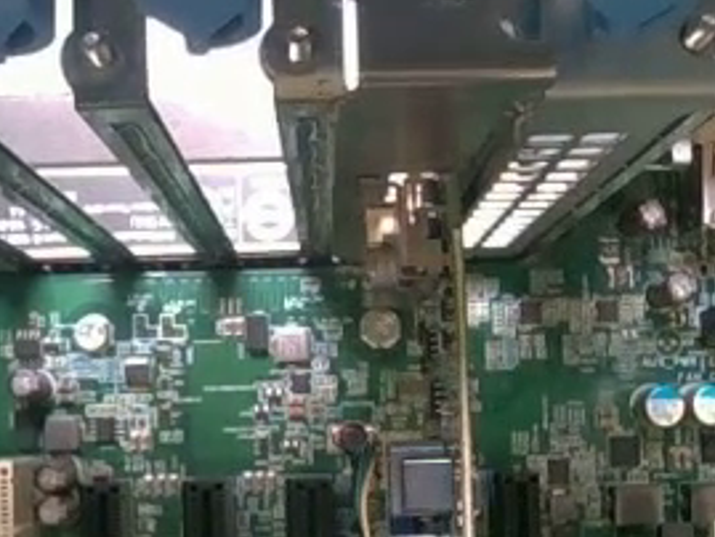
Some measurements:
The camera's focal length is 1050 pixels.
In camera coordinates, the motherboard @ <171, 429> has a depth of 211 millimeters.
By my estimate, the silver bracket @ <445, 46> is 108 millimeters from the camera.
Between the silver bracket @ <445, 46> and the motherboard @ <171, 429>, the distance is 126 millimeters.
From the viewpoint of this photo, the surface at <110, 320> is 214 millimeters away.
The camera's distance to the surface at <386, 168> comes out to 141 millimeters.
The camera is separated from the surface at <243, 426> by 212 millimeters.
